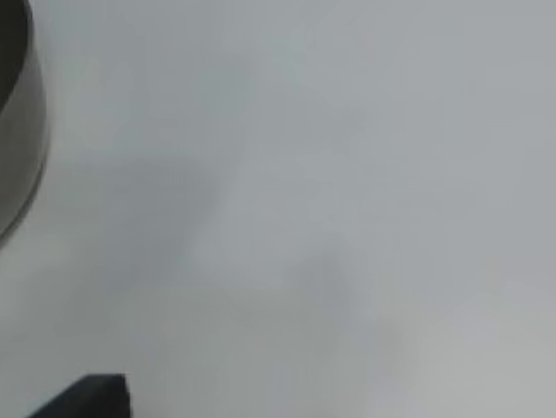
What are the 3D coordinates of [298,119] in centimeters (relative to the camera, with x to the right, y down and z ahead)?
(1.1, -4.7, 46.4)

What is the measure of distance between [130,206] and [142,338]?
0.252 feet

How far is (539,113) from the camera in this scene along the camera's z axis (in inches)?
17.51

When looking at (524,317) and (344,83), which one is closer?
(524,317)

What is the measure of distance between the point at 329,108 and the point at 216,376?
6.43 inches

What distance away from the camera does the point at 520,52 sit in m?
0.48

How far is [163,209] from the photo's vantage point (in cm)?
43.5

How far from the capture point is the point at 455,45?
19.10 inches

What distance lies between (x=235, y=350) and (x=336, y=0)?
23.9 centimetres

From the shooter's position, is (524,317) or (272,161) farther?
(272,161)

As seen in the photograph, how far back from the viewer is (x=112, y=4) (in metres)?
0.54

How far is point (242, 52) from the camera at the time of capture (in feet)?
1.65

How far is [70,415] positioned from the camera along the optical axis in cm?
10.7

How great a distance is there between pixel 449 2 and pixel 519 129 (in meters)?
0.11

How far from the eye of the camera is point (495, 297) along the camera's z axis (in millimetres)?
379

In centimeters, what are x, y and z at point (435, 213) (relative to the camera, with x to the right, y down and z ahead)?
(7.5, 0.2, 41.3)

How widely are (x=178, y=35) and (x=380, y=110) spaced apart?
133 millimetres

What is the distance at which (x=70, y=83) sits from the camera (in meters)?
0.50

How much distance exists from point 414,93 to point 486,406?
0.609 feet

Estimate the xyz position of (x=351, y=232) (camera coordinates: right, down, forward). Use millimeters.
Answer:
(35, 11, 412)

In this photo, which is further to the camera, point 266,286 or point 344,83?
point 344,83
